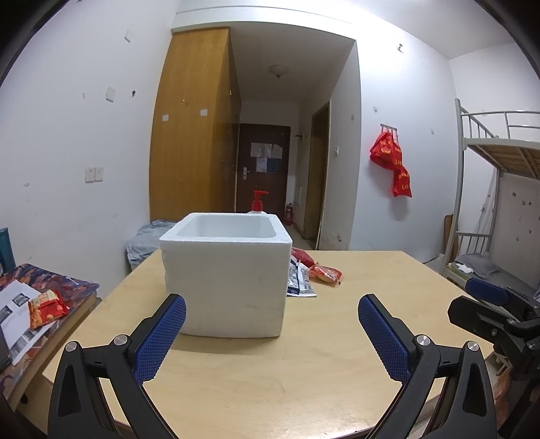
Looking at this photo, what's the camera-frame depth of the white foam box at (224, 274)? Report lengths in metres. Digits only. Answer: 0.259
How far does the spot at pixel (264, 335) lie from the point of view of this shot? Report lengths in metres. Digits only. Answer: 0.297
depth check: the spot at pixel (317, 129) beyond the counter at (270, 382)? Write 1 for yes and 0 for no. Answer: 1
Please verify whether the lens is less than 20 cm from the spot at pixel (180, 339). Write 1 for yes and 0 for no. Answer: 0
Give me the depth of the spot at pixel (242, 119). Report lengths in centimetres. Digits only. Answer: 377.8
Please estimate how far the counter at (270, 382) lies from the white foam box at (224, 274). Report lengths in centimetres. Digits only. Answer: 15.5
